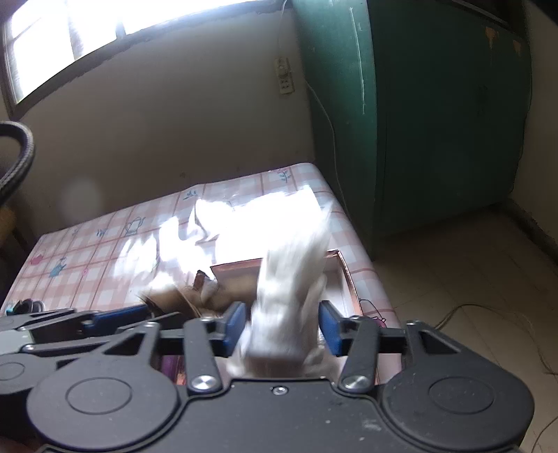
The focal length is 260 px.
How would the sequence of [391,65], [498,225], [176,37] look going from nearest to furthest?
1. [391,65]
2. [176,37]
3. [498,225]

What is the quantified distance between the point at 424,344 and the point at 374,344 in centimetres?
2.1

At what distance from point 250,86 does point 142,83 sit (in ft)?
1.473

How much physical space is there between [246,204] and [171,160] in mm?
757

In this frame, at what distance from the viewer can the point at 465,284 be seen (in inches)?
28.03

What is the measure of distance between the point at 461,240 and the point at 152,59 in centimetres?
142.5

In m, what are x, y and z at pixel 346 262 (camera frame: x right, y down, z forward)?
(0.088, 0.023, 0.337)

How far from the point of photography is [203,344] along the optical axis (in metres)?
0.076

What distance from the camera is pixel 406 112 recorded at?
526 millimetres

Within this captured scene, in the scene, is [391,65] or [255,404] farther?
[391,65]

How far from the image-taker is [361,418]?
0.044 metres

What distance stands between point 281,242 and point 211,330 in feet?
0.179

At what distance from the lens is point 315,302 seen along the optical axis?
0.385 ft

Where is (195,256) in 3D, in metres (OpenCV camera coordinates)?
(-0.135, 0.018, 0.399)

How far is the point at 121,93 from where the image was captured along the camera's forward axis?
78.2 cm

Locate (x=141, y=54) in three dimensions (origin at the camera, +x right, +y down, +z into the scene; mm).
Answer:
(-552, -756, 704)

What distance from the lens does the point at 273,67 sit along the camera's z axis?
2.864 feet

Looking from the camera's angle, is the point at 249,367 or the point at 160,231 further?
the point at 160,231

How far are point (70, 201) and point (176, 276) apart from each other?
3.693ft

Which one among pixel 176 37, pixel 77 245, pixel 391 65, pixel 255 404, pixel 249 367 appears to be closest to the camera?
pixel 255 404

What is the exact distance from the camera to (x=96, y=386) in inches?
1.74

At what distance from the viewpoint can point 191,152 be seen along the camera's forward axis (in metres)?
1.038

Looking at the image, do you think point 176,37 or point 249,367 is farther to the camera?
point 176,37
